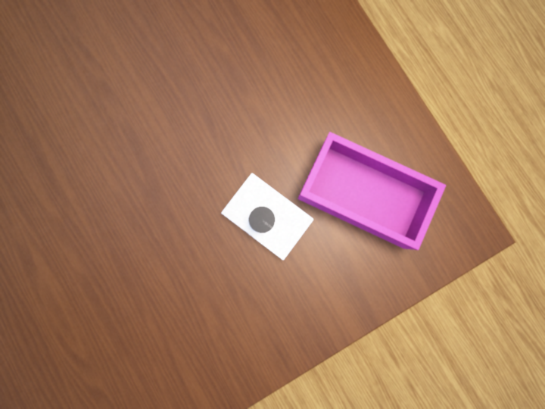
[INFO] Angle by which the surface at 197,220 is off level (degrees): 0
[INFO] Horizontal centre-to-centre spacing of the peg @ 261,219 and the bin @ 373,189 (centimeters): 12.5
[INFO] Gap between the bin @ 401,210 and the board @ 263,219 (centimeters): 0.9
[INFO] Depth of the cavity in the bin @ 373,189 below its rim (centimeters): 3.3
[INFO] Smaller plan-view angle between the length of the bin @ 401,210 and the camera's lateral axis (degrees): 25
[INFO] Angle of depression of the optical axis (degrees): 84
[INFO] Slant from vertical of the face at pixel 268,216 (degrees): 90
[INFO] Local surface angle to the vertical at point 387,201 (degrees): 90
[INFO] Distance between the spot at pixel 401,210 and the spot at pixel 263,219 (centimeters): 16.6
